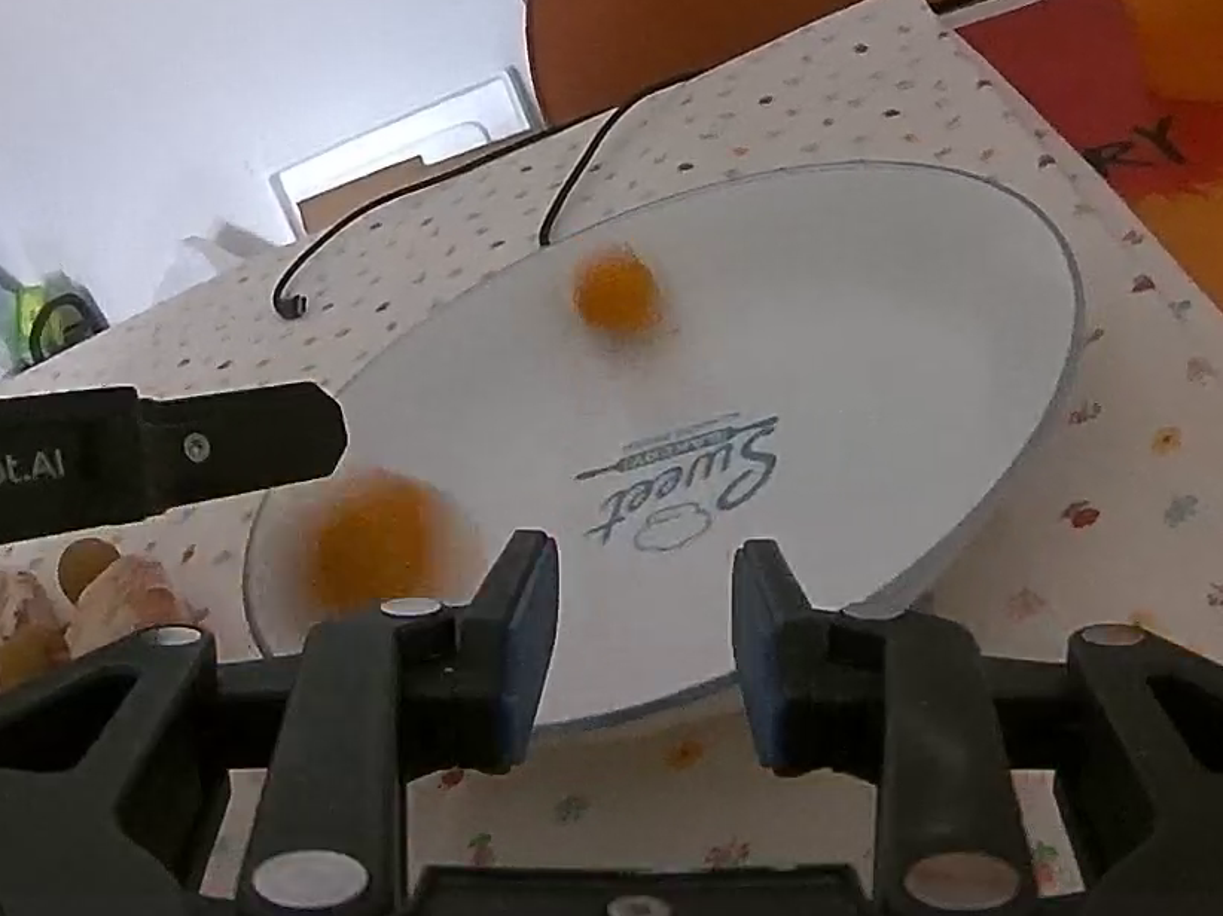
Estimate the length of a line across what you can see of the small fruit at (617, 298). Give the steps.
Physical size ≈ 2.8 cm
Endpoints: (595, 253), (637, 337)
Size in pixels = √((637 - 595)² + (337 - 253)²) = 94 px
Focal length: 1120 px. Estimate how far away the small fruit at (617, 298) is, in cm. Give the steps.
Distance from the camera = focal length · physical size / size in pixels = 1120 · 2.8 / 94 = 33.4 cm
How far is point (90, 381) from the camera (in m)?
0.559
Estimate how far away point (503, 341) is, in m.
0.330
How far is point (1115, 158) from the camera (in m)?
0.344
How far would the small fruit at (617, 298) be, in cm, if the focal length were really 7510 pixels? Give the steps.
Distance from the camera = focal length · physical size / size in pixels = 7510 · 2.8 / 94 = 223.7 cm
